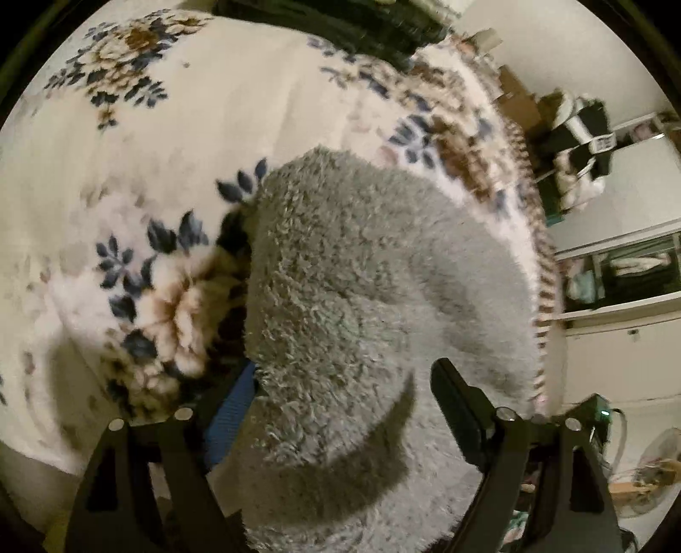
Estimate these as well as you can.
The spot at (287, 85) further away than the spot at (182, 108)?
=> Yes
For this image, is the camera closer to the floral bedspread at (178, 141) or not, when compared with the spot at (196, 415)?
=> No
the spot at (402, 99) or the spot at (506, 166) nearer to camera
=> The spot at (402, 99)
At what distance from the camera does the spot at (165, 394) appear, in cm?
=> About 15.3 cm
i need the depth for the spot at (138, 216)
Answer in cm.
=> About 14.7 cm
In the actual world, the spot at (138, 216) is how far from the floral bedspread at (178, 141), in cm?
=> About 6.7 cm
